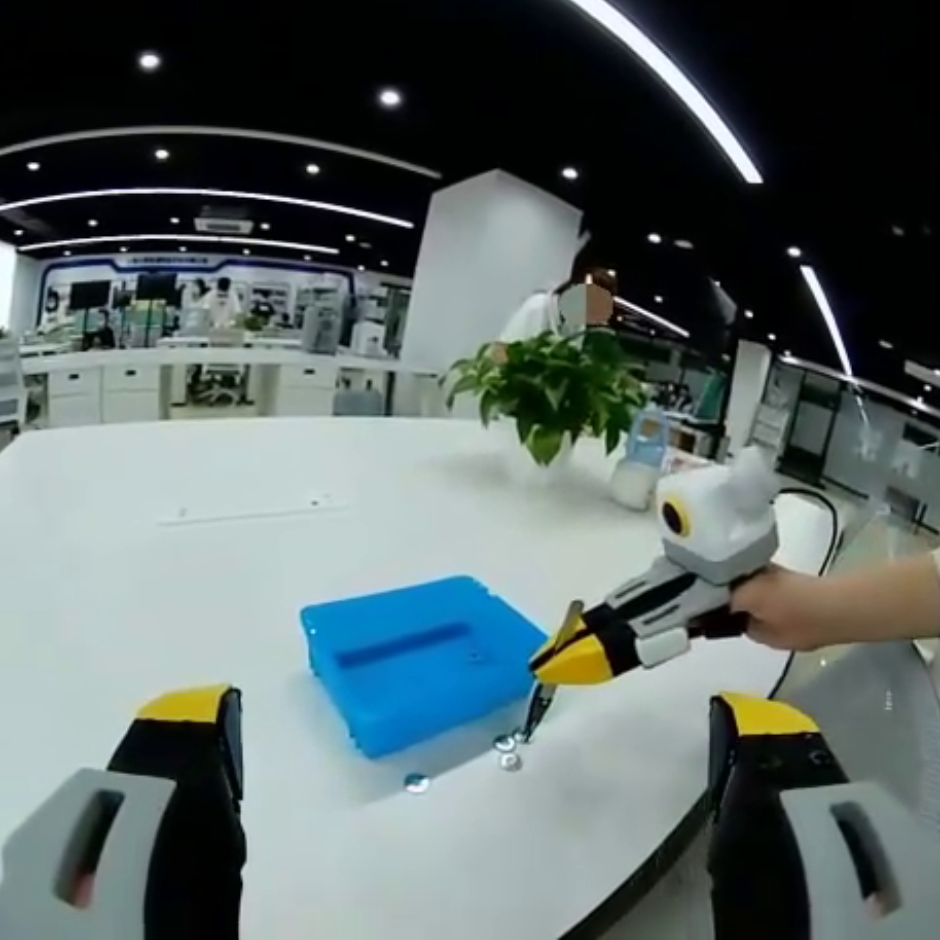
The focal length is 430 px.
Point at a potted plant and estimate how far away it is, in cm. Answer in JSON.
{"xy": [564, 389], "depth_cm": 72.5}
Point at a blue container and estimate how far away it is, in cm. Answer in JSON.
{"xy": [412, 663], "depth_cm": 33.9}
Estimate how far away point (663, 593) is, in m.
0.28
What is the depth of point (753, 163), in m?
1.44
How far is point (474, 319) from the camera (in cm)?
294.3
